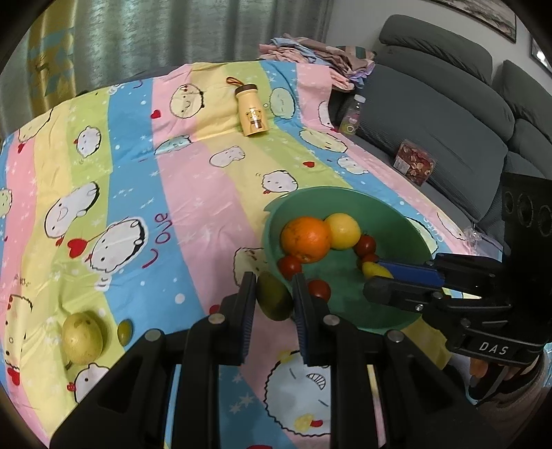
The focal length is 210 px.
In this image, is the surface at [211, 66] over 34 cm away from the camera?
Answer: yep
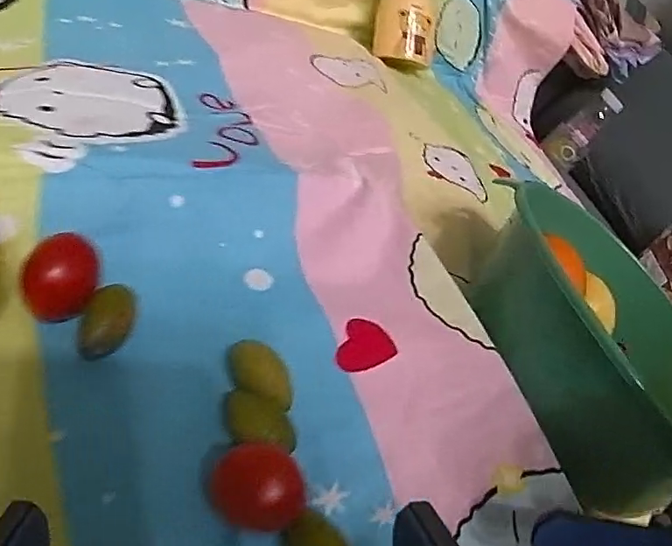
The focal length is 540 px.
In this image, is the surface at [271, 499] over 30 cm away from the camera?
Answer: nope
